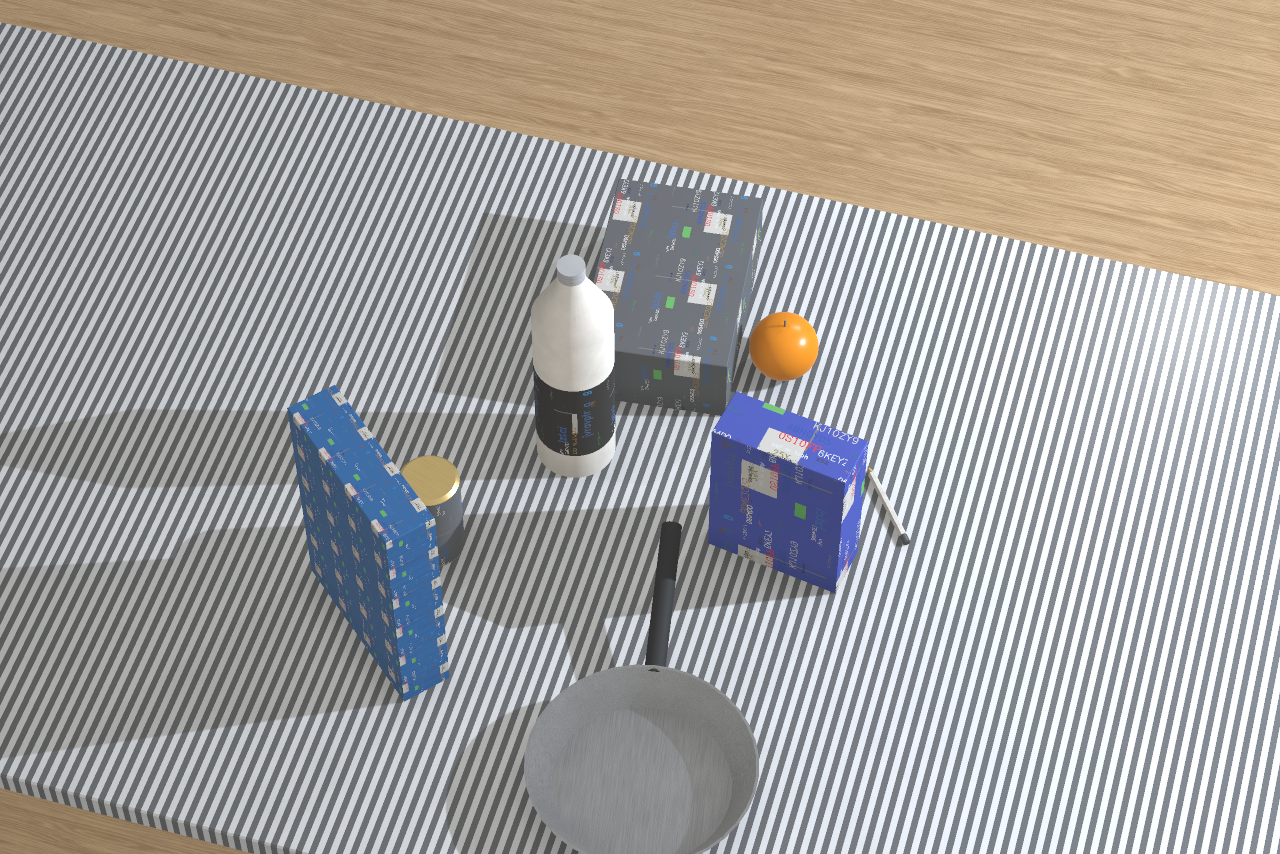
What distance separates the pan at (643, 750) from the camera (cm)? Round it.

317 cm

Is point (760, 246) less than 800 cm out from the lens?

Yes

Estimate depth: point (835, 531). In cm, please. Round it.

321 cm

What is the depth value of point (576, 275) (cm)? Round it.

316 cm

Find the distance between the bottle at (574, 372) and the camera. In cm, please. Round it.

324 cm

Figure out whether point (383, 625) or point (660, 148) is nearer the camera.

Point (383, 625)

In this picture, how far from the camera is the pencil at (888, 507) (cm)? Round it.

336 cm

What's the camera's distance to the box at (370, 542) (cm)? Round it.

303 cm

